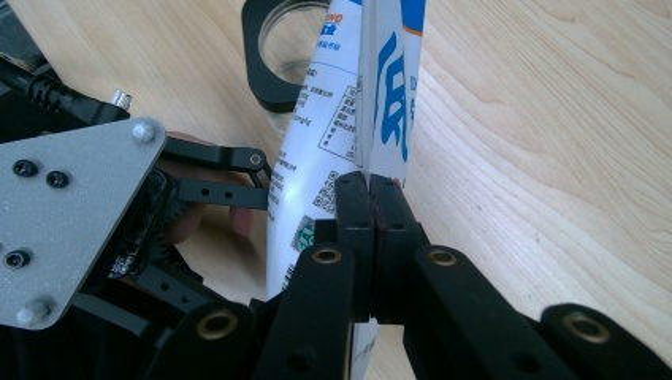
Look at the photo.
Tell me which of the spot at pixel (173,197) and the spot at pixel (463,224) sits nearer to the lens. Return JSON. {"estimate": "spot at pixel (173,197)"}
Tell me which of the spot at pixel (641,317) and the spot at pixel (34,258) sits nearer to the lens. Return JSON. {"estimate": "spot at pixel (34,258)"}
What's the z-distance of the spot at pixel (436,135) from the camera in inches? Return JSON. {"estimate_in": 10.6}
